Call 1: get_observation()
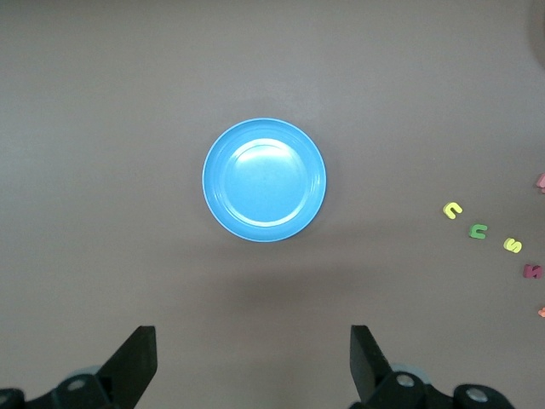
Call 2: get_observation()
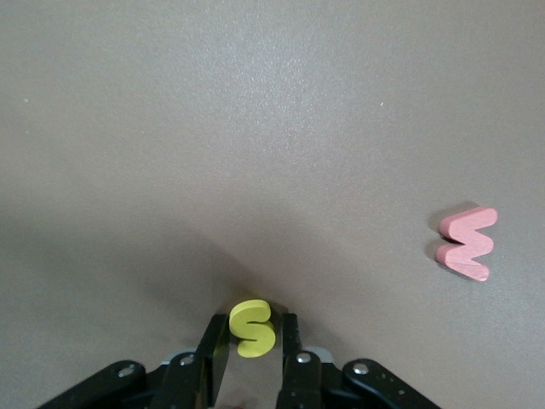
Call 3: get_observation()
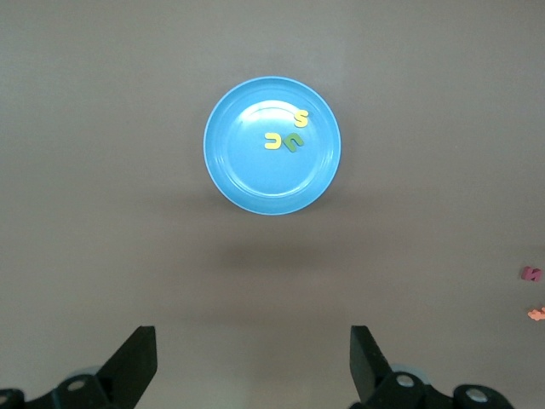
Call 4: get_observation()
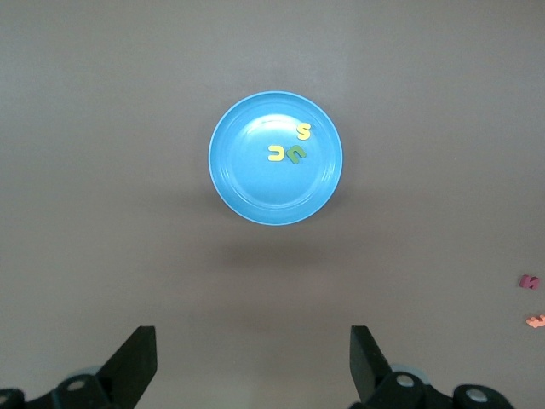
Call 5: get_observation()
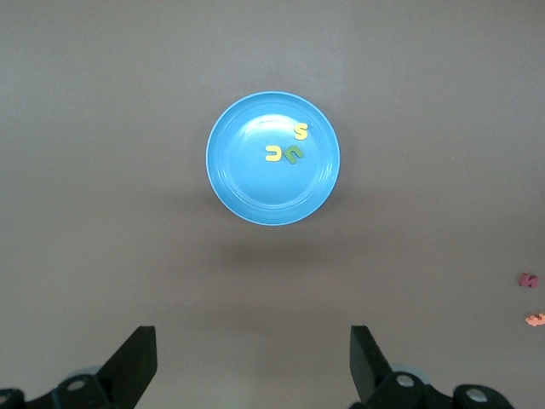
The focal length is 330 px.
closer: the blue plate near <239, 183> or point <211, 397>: The blue plate near <239, 183>.
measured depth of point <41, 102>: 48.9 centimetres.
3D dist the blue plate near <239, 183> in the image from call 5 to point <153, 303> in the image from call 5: 25.9 centimetres.
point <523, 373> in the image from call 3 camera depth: 58.8 centimetres.
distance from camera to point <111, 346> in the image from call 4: 58.4 centimetres.
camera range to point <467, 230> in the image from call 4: 53.5 centimetres.
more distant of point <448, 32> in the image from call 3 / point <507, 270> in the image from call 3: Point <507, 270> in the image from call 3.
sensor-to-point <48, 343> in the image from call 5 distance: 58.2 centimetres.
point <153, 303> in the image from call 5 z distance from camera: 56.3 centimetres.
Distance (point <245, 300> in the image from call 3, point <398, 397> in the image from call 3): 47.6 centimetres.
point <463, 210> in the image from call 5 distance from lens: 52.7 centimetres.
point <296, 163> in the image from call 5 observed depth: 50.4 centimetres.
